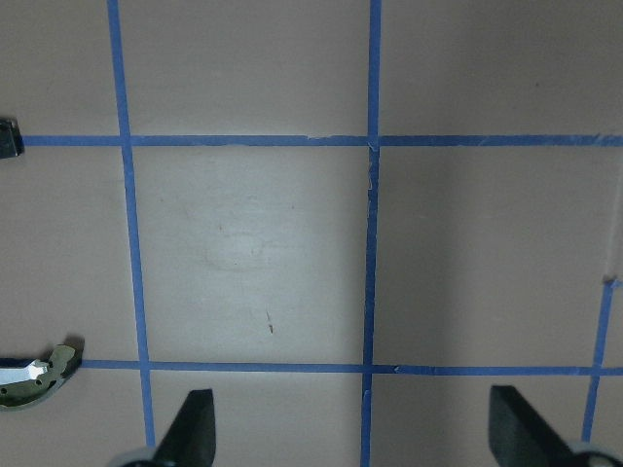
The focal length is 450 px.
From the camera, how far is the surface at <22, 131>?
a) 65.6 inches
b) 26.9 inches
c) 42.0 inches
d) 17.3 inches
d)
From the camera, how far is the surface at <418, 96>?
a) 16.5 inches
b) 29.4 inches
a)
From the camera, how far is the surface at <541, 152>?
a) 16.8 inches
b) 27.5 inches
a)
